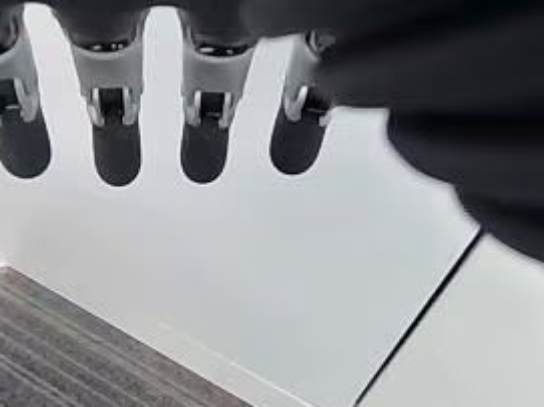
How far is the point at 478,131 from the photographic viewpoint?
0.216 ft

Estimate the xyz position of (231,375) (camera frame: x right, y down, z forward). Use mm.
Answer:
(-40, 162, 584)

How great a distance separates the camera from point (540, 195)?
65 millimetres

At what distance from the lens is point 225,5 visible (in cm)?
8.5

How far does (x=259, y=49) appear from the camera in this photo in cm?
22.4

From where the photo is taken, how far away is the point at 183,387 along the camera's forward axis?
61.5 centimetres

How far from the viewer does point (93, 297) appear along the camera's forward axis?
0.599m

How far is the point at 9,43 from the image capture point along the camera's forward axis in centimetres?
10.2

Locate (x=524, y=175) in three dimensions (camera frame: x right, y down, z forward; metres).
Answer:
(0.025, -0.003, 0.065)

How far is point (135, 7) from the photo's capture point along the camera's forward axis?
88mm

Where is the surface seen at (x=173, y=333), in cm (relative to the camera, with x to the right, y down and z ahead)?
(-9.4, 12.1, 56.7)

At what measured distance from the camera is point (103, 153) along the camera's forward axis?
6.07 inches
